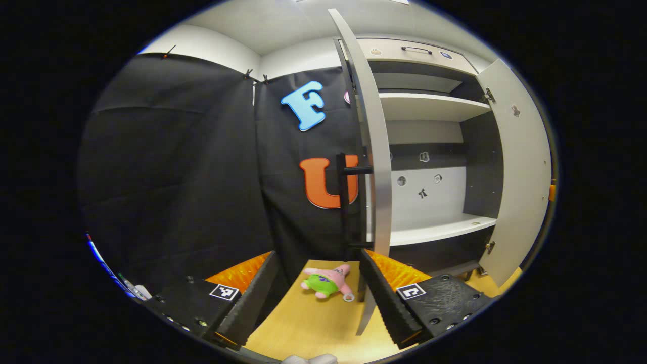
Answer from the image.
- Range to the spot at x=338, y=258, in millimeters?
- It's roughly 766 millimeters from the lens.
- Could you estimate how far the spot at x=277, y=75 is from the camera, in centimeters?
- It's 73 centimeters away.
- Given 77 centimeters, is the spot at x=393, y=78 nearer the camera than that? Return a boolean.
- True
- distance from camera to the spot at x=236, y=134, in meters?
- The depth is 0.66 meters.
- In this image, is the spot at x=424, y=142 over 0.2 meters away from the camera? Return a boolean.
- True
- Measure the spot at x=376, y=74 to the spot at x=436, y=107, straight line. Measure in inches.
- Estimated: 8 inches.
